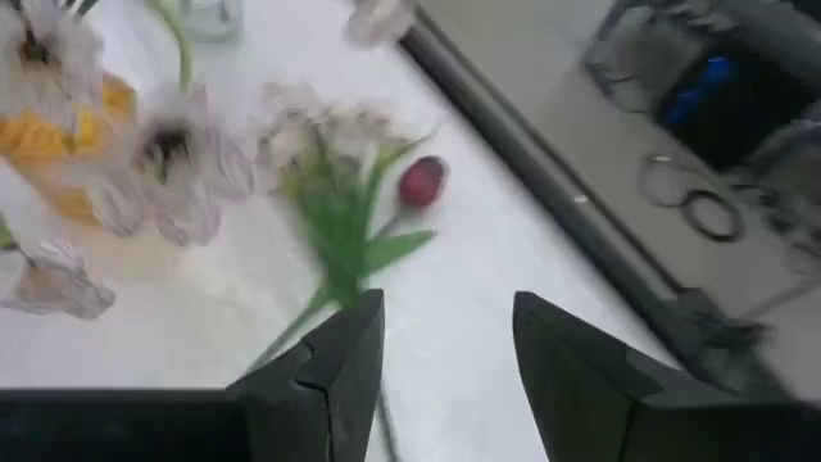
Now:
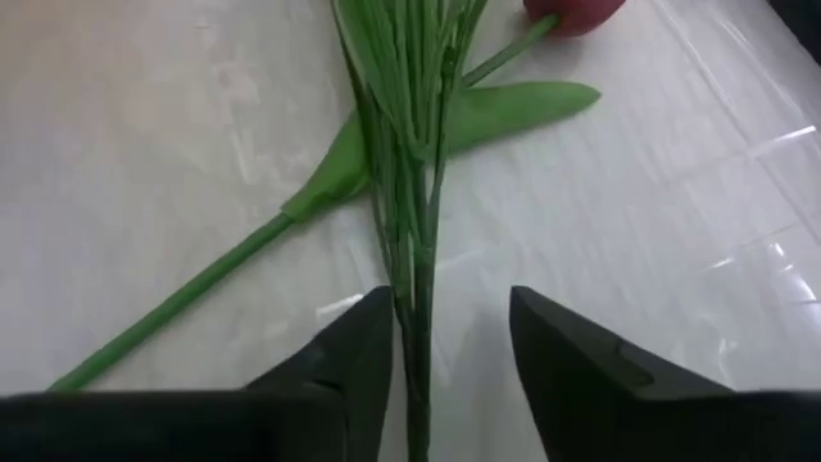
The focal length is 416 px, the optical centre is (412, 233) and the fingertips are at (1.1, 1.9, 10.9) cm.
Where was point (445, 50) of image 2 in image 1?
[358, 228]
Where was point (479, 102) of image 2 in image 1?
[378, 248]
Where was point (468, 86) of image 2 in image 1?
[378, 242]
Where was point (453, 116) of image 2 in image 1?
[367, 256]
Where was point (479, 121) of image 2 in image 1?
[379, 256]
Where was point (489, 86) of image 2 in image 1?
[386, 238]
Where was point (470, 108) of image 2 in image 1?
[374, 251]
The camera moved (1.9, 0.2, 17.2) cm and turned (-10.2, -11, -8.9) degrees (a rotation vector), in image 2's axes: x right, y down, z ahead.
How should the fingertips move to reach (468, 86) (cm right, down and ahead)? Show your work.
Match in image 1: (378, 242)
Lens distortion: small
Without the rotation = (378, 242) rotated by (10.2, 11, 8.9) degrees = (463, 168)
Parallax in y = 168 - 86 = 82 px
Pixels from centre = 168 - 233 = -65 px
Depth = (focal length · move down - pixels from centre · move ahead) / parallax = (416 · 0.2 - (-65) · 17.2) / 82 = (83.2 - (-1118)) / 82 = 1201.2 / 82 = 14.6 cm
Right of the camera = (x - centre x) · depth / focal length = (468 - 412) · 14.6 / 416 = 2.0 cm
Down from the camera = (y - centre y) · depth / focal length = (86 - 233) · 14.6 / 416 = -5.2 cm
Offset = (right, down, depth) - fingertips = (2.0, -5.2, 14.6) - (1.1, 1.9, 10.9) = (0.9, -7.1, 3.7) cm
Is that point where the fingertips would close? no
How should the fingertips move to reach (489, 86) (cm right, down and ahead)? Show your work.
Match in image 1: (386, 238)
Lens distortion: small
Without the rotation = (386, 238) rotated by (10.2, 11, 8.9) degrees = (472, 165)
Parallax in y = 165 - 86 = 79 px
Pixels from centre = 165 - 233 = -68 px
Depth = (focal length · move down - pixels from centre · move ahead) / parallax = (416 · 0.2 - (-68) · 17.2) / 79 = (83.2 - (-1169.6)) / 79 = 1252.8 / 79 = 15.9 cm
Right of the camera = (x - centre x) · depth / focal length = (489 - 412) · 15.9 / 416 = 2.9 cm
Down from the camera = (y - centre y) · depth / focal length = (86 - 233) · 15.9 / 416 = -5.6 cm
Offset = (right, down, depth) - fingertips = (2.9, -5.6, 15.9) - (1.1, 1.9, 10.9) = (1.8, -7.5, 5.0) cm
Is that point where the fingertips would close? no
